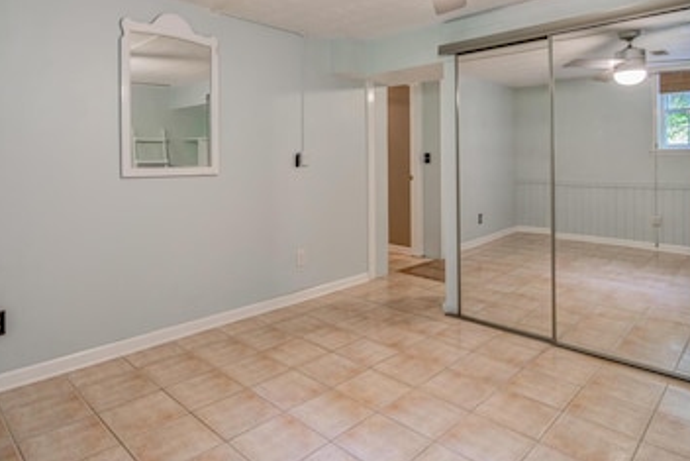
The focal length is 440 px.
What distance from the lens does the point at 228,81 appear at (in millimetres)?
3159

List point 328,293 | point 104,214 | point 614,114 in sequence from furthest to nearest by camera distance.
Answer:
point 328,293, point 614,114, point 104,214

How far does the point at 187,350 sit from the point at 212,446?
3.41 ft

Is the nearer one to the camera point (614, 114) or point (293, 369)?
point (293, 369)

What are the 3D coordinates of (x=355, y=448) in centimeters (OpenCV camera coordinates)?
(4, 89, 205)

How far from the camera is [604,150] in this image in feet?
11.3

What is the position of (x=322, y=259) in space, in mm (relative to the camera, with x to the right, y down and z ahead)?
(-215, 214, 4075)

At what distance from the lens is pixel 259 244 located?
3.58 meters

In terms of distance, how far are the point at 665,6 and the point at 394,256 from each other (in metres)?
3.80

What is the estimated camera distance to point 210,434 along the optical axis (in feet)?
7.02

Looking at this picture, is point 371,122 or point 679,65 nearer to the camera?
point 679,65

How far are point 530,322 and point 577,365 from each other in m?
0.57

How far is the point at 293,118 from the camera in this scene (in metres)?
3.64

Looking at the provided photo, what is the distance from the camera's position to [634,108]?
3.28 metres

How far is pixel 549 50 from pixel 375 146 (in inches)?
76.1

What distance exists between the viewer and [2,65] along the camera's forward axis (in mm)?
2179

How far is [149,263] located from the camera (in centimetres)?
294

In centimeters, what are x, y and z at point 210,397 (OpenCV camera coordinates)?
(-71, 83, 245)

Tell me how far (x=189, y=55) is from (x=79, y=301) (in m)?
1.72

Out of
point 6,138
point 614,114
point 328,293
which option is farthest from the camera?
point 328,293

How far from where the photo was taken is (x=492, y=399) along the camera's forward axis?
7.98 feet

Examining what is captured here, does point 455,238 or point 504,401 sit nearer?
point 504,401

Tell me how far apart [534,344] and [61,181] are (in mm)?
3127
